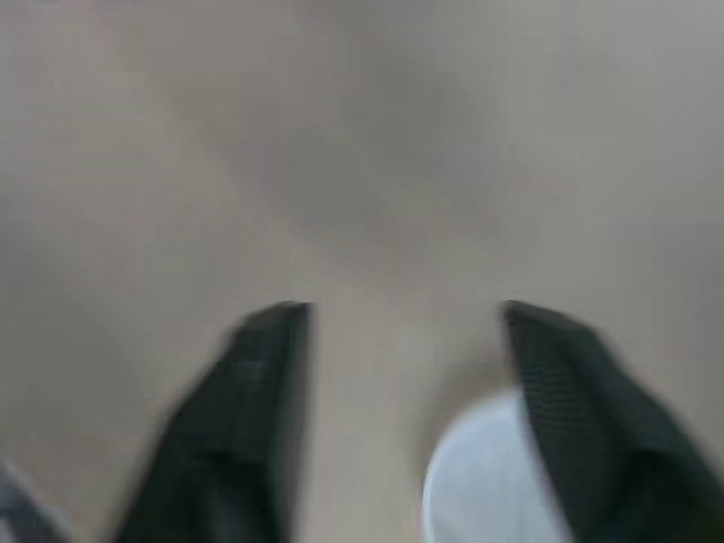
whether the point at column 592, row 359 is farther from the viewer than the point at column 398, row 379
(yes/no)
no
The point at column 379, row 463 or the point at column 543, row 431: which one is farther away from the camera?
point at column 379, row 463
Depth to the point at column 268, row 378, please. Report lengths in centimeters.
6.6
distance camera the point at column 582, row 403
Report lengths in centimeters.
6.9
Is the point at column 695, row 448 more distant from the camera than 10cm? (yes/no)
no
